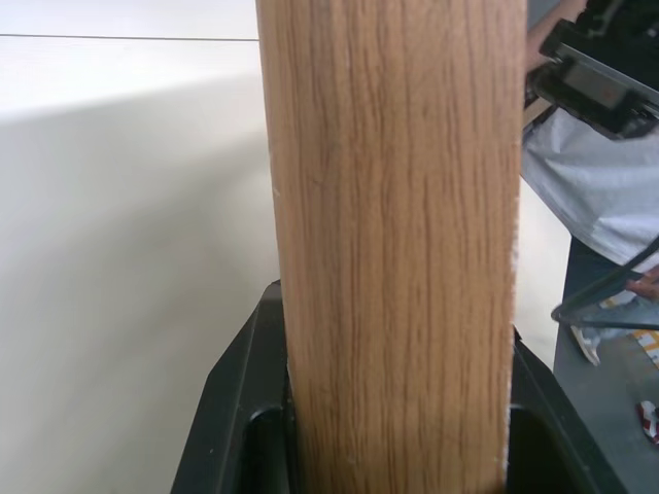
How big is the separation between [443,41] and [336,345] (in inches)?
1.68

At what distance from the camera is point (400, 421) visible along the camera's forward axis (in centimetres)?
5.7

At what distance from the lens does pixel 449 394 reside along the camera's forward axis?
0.185ft

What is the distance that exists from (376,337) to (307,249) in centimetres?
1.5

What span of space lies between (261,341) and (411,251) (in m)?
0.032

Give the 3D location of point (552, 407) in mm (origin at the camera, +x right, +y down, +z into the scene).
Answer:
(35, 25, 63)

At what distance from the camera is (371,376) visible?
0.056 meters

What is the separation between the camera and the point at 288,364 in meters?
0.062

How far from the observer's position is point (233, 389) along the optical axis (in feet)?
0.204

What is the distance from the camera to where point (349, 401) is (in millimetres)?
56

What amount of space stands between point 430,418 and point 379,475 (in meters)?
0.011

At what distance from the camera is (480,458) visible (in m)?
0.059

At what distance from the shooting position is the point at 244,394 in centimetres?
6.1

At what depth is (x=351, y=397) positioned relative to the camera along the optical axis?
56 millimetres

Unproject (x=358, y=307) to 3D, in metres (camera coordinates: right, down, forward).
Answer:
(0.004, 0.008, 0.055)

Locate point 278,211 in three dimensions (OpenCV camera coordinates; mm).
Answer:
(-8, -6, 60)
